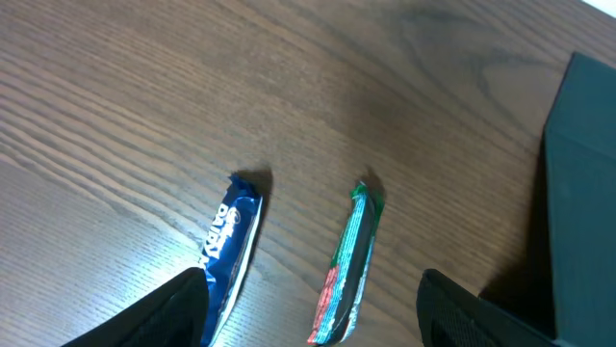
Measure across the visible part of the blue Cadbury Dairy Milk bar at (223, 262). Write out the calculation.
Actual size ≈ 3.6 cm
Edges: (202, 256), (245, 268)
Apparent size = √((245 − 202)² + (268 − 256)²) = 45 px
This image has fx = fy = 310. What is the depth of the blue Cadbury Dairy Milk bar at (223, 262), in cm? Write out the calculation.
Depth = focal length × actual size ÷ apparent size = 310 × 3.6 ÷ 45 = 24.8 cm
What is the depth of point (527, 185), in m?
0.282
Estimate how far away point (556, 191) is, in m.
0.251
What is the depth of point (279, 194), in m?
0.268
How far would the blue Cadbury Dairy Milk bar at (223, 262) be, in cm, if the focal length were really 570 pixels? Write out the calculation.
Depth = focal length × actual size ÷ apparent size = 570 × 3.6 ÷ 45 = 45.6 cm
